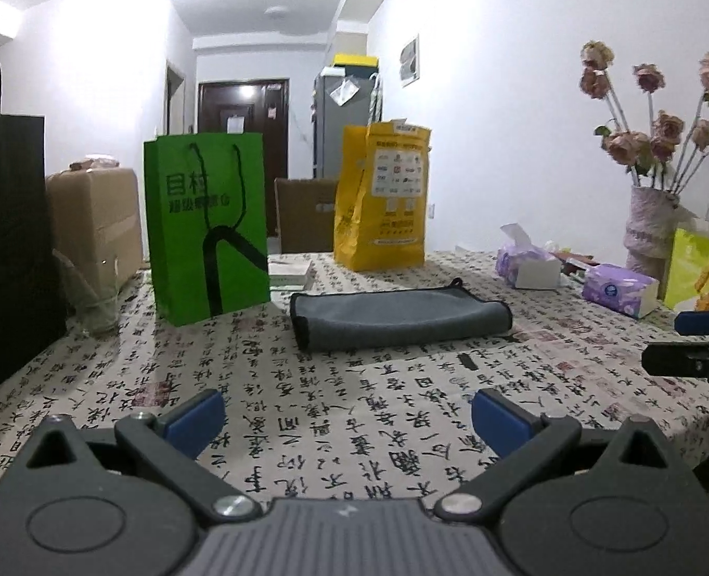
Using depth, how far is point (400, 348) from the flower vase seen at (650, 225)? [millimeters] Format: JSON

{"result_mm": 639}

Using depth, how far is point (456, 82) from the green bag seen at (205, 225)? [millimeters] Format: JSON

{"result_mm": 1743}

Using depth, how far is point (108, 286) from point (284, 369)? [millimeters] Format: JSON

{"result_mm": 302}

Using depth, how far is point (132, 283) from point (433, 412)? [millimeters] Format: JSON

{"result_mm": 644}

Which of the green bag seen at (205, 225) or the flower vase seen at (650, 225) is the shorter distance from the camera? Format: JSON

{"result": "green bag"}

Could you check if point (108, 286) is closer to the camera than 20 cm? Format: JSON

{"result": false}

